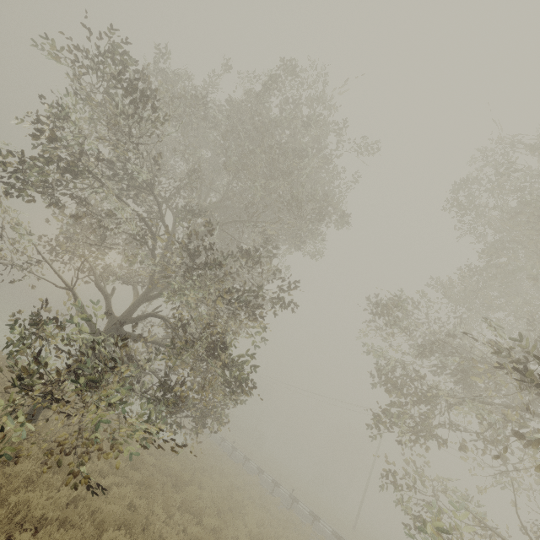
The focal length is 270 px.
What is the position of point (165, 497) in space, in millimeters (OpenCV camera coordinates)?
(-3546, 7738, 9188)

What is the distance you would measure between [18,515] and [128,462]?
20.6ft

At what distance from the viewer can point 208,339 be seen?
283 inches

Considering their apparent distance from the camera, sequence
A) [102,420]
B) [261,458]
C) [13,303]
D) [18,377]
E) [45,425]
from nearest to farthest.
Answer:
[102,420] < [18,377] < [45,425] < [261,458] < [13,303]

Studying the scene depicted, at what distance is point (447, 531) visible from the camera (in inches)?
183

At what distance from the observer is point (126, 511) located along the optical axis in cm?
742

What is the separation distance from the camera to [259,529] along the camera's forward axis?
1249cm

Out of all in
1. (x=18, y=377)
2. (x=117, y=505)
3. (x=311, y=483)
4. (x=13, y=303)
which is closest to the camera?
(x=18, y=377)

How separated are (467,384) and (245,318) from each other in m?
8.28

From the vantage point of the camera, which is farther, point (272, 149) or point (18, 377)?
point (272, 149)

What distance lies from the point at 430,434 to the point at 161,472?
36.4 feet

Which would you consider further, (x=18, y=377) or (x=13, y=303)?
(x=13, y=303)

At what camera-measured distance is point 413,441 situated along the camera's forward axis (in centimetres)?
942

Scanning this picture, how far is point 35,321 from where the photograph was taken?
21.7 ft

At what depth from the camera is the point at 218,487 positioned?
48.4 feet

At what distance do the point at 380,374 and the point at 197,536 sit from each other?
26.1 feet

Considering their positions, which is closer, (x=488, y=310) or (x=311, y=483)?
(x=488, y=310)

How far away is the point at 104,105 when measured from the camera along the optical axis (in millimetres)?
9203
